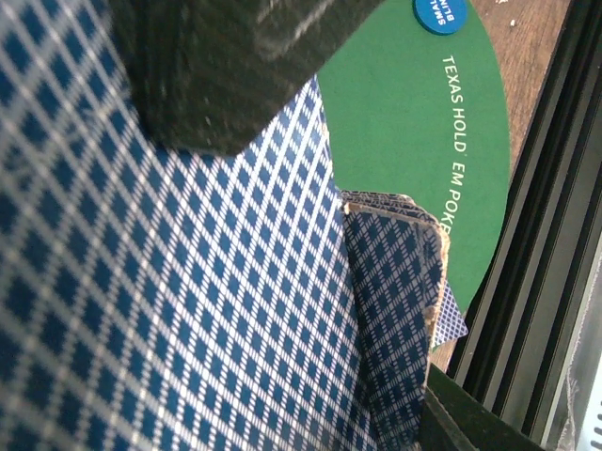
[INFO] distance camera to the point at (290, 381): 6.1 cm.
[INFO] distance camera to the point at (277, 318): 5.9 cm.
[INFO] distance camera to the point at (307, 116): 6.2 cm.
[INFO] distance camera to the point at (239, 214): 5.5 cm.
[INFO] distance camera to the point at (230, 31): 3.9 cm.
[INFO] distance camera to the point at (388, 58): 30.5 cm.
